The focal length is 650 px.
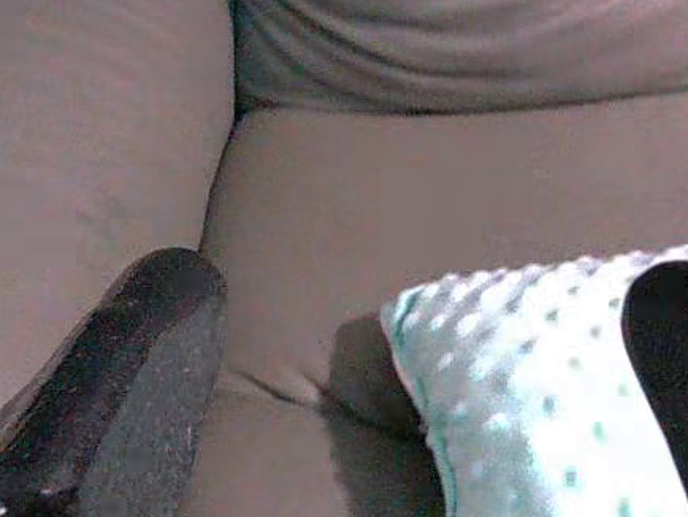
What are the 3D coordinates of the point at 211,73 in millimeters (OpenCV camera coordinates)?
(-96, -136, 479)

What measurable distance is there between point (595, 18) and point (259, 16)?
257 mm

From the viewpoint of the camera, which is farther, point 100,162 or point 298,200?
point 298,200

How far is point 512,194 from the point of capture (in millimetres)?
445

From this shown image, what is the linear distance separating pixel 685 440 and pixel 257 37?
0.488 metres

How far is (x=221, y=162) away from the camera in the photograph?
501 millimetres

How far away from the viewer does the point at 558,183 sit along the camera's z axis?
44.9cm

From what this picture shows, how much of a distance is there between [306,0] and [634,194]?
0.275 m

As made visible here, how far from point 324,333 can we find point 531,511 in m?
0.178

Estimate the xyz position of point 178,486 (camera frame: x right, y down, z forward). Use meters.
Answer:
(-0.022, 0.030, 0.088)

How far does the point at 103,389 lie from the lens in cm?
6.8

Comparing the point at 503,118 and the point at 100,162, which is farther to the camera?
the point at 503,118

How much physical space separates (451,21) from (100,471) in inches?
17.87

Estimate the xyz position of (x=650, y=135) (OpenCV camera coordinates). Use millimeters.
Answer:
(235, -94, 477)

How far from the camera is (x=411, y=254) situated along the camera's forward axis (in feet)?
1.366

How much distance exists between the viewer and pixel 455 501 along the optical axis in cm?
26.0

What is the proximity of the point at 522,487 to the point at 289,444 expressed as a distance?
13.9 cm

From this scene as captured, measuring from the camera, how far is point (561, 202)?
437 millimetres

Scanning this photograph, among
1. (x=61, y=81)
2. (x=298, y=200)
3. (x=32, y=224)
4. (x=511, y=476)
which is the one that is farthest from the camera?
(x=298, y=200)

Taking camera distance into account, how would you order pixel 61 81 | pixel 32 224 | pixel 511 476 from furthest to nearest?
1. pixel 61 81
2. pixel 32 224
3. pixel 511 476

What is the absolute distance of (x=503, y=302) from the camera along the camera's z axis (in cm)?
29.4

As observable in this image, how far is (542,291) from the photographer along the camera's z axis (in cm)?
29.2

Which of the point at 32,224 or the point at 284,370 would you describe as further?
the point at 284,370
